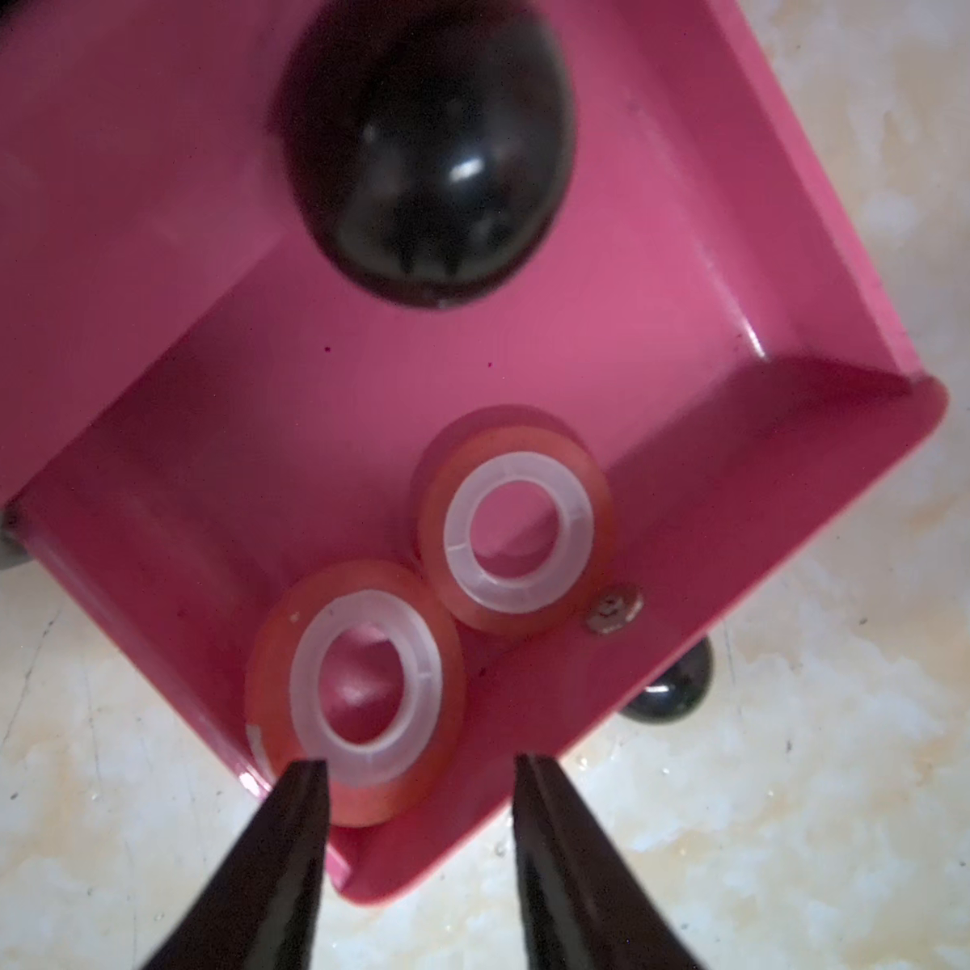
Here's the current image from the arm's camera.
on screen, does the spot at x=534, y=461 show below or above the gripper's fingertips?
Above.
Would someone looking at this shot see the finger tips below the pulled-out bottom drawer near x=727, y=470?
Yes.
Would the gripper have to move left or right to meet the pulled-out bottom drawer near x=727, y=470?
Right.
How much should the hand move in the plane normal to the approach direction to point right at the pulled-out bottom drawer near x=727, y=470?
Right: 3.4 inches and up: 0.8 inches.
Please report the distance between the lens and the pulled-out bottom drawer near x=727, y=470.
Around 6.0 inches.
